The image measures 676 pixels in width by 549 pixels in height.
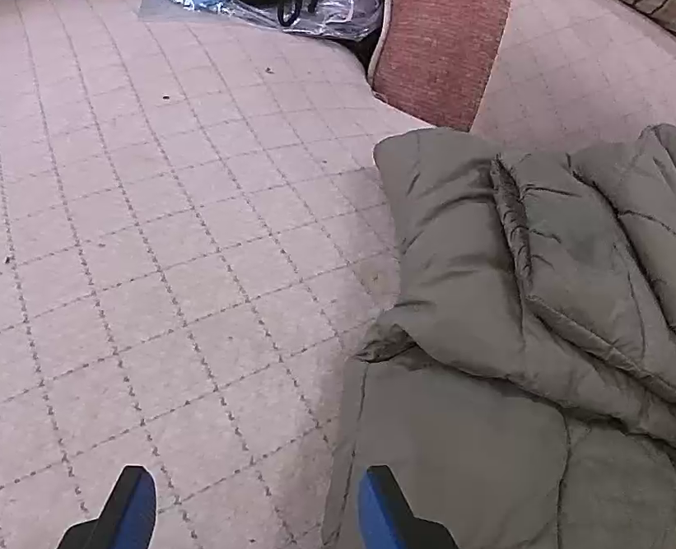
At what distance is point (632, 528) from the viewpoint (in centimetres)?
19.0

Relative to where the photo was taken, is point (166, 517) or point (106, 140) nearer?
point (166, 517)

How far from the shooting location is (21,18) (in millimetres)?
393

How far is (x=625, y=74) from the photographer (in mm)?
447

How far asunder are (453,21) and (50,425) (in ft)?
1.58

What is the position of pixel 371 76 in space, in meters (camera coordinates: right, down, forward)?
(0.041, -0.214, 0.519)

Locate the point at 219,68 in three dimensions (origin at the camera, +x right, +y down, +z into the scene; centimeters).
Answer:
(-9.3, -17.7, 39.8)

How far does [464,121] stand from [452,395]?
36.0 cm

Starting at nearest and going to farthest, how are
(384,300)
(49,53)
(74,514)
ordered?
(74,514)
(384,300)
(49,53)

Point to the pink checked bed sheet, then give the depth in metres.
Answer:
[56, 209], 0.253 metres

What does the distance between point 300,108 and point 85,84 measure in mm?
172

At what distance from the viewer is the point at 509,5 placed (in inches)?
17.37

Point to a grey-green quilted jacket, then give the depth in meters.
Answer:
[591, 332], 0.224 meters

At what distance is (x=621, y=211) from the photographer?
280 millimetres

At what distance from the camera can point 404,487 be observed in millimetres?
171

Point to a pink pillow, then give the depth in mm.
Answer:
[443,20], 460 mm

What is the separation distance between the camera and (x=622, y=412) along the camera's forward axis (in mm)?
222

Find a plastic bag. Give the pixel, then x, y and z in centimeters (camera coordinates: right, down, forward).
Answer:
(345, 14), at (1.7, -28.1, 49.9)

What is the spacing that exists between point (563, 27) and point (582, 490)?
1.454 ft

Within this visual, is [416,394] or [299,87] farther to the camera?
[299,87]

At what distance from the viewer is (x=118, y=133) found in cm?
31.2
